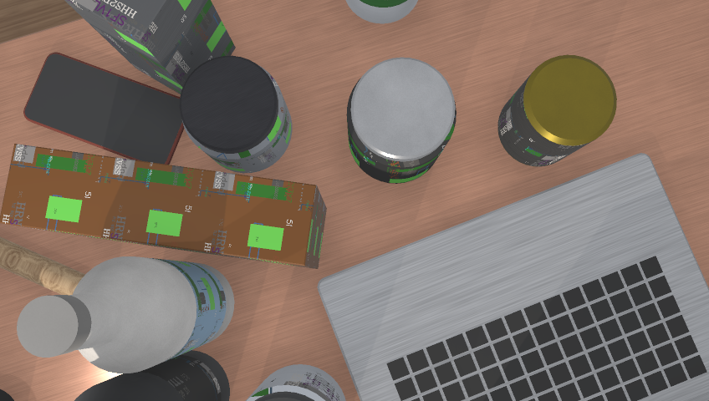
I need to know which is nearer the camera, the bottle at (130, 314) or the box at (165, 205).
The bottle.
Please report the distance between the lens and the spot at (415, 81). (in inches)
About 21.1 in.
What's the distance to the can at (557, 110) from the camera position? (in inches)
About 21.4 in.
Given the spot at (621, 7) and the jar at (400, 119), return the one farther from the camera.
The spot at (621, 7).
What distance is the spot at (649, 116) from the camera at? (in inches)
About 25.7 in.
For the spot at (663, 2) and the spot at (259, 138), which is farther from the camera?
The spot at (663, 2).
